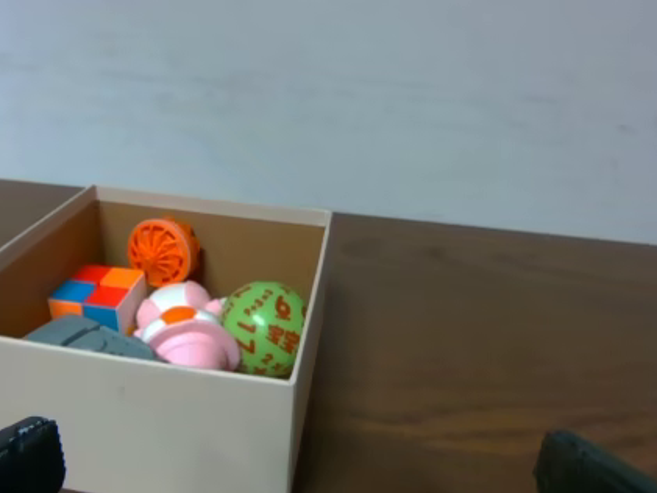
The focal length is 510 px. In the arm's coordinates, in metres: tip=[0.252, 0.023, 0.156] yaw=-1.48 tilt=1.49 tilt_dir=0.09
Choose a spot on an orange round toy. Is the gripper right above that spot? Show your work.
Orange round toy: at (163, 247)
Where the gripper would land: below the image
Offset right in the image ≈ -0.097 m
Offset up in the image ≈ 0.262 m
Image right, in the arm's axes = (cos(yaw), sin(yaw)) = (cos(-1.48), sin(-1.48)) = (0.091, -0.996)
Image up, in the arm's axes = (-sin(yaw), cos(yaw)) = (0.996, 0.091)
Move = offset right × image right + offset up × image up = -0.097 × (0.091, -0.996) + 0.262 × (0.996, 0.091) = (0.252, 0.120) m
New position = tip + move = (0.252, 0.023) + (0.252, 0.120) = (0.504, 0.143) m
Distance to move = √(0.252² + 0.120²) = 0.279 m
Lined up (within 0.02 m)? 0.279 ≥ 0.02, so no
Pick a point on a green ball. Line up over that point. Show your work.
Green ball: at (262, 306)
Where the gripper would land: below the image
Offset right in the image ≈ -0.022 m
Offset up in the image ≈ 0.209 m
Image right, in the arm's axes = (cos(yaw), sin(yaw)) = (cos(-1.48), sin(-1.48)) = (0.091, -0.996)
Image up, in the arm's axes = (-sin(yaw), cos(yaw)) = (0.996, 0.091)
Move = offset right × image right + offset up × image up = -0.022 × (0.091, -0.996) + 0.209 × (0.996, 0.091) = (0.206, 0.041) m
New position = tip + move = (0.252, 0.023) + (0.206, 0.041) = (0.458, 0.064) m
Distance to move = √(0.206² + 0.041²) = 0.210 m
Lined up already (within 0.02 m)? 0.210 ≥ 0.02, so no
